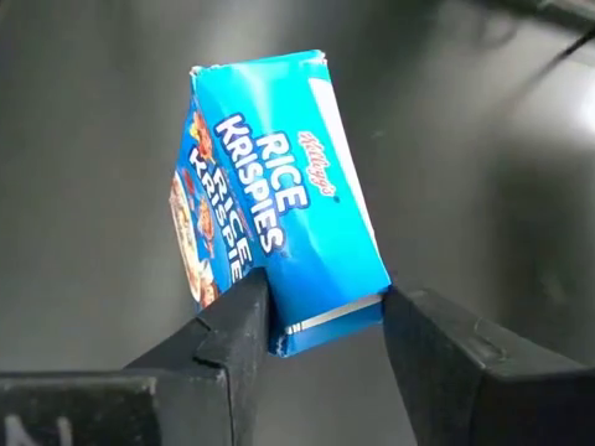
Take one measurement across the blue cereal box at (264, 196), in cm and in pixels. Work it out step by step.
True size ≈ 7.2 cm
Endpoints: (226, 66), (308, 347)
Size in the image = √((308 − 226)² + (347 − 66)²) = 293 px
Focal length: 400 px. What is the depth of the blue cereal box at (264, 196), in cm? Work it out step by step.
Distance = focal length × true size / size in the image = 400 × 7.2 / 293 = 9.8 cm
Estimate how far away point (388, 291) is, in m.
0.097
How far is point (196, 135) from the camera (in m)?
0.112
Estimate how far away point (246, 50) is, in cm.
32.4
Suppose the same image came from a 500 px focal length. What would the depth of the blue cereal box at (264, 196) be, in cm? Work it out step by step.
Distance = focal length × true size / size in the image = 500 × 7.2 / 293 = 12.3 cm
